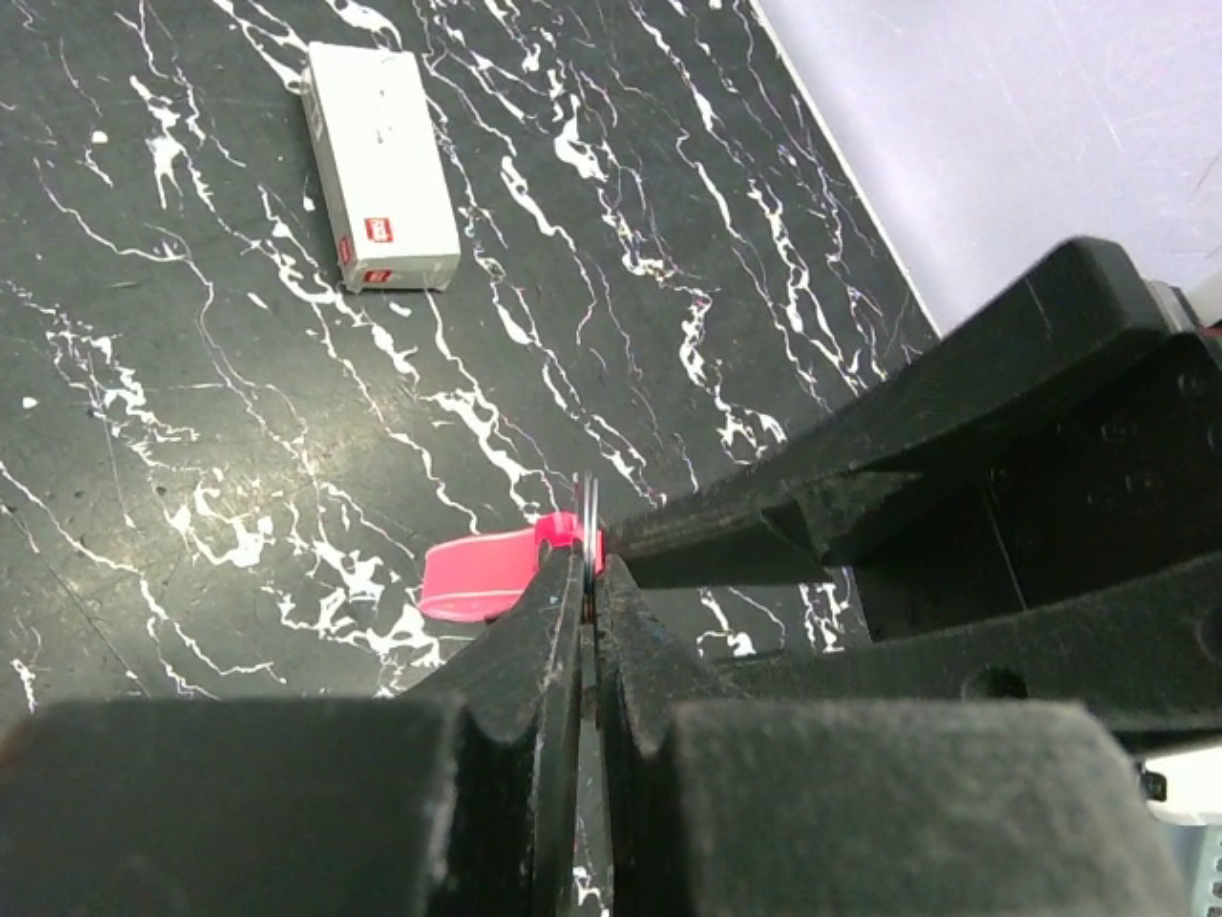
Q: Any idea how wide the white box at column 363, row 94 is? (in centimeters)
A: 5.8 centimeters
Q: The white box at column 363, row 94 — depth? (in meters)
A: 0.364 meters
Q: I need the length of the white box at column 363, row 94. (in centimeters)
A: 11.8 centimeters
